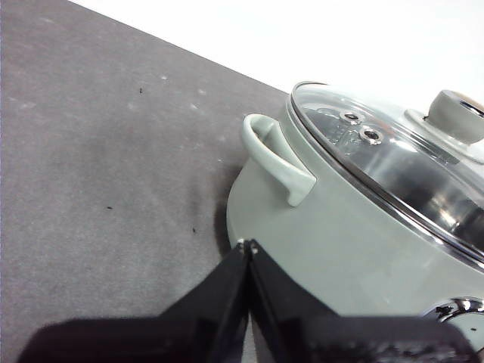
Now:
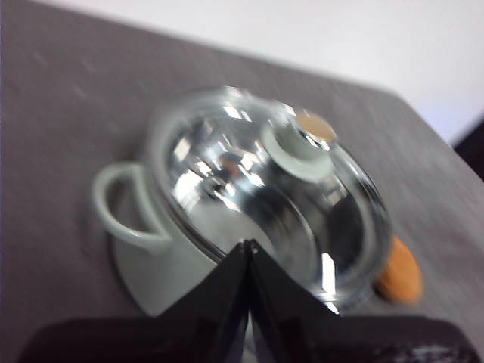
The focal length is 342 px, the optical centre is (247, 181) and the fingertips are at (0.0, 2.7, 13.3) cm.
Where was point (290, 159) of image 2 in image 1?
[443, 134]
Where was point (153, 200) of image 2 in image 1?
[294, 138]
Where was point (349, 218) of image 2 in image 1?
out of view
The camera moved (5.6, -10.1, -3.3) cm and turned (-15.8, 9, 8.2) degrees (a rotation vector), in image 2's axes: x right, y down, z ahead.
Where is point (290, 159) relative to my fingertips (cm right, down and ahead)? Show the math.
Match in image 1: (443, 134)
Lens distortion: small
Without the rotation = (443, 134) rotated by (15.8, -9, -8.2) degrees = (375, 14)
Parallax in y = 14 − 159 = -145 px
Pixels from centre = 14 − 181 = -167 px
Depth = (focal length × move down − pixels from centre × move ahead) ÷ parallax = (342 × (-10.1) − (-167) × (-3.3)) ÷ (-145) = (-3454.2 − 551.1) ÷ (-145) = -4005.3 ÷ (-145) = 27.6 cm
Right of the camera = (x − centre x) × depth ÷ focal length = (290 − 247) × 27.6 ÷ 342 = 3.5 cm
Down from the camera = (y − centre y) × depth ÷ focal length = (159 − 181) × 27.6 ÷ 342 = -1.8 cm
Offset = (right, down, depth) − fingertips = (3.5, -1.8, 27.6) − (0.0, 2.7, 13.3) = (3.5, -4.5, 14.3) cm
Between the fingers? no
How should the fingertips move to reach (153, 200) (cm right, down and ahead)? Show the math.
Match in image 1: (294, 138)
Lens distortion: small
Without the rotation = (294, 138) rotated by (15.8, -9, -8.2) degrees = (227, 34)
Parallax in y = 34 − 200 = -166 px
Pixels from centre = 34 − 181 = -147 px
Depth = (focal length × move down − pixels from centre × move ahead) ÷ parallax = (342 × (-10.1) − (-147) × (-3.3)) ÷ (-166) = (-3454.2 − 485.1) ÷ (-166) = -3939.3 ÷ (-166) = 23.7 cm
Right of the camera = (x − centre x) × depth ÷ focal length = (153 − 247) × 23.7 ÷ 342 = -6.5 cm
Down from the camera = (y − centre y) × depth ÷ focal length = (200 − 181) × 23.7 ÷ 342 = 1.3 cm
Offset = (right, down, depth) − fingertips = (-6.5, 1.3, 23.7) − (0.0, 2.7, 13.3) = (-6.5, -1.4, 10.4) cm
Between the fingers? no
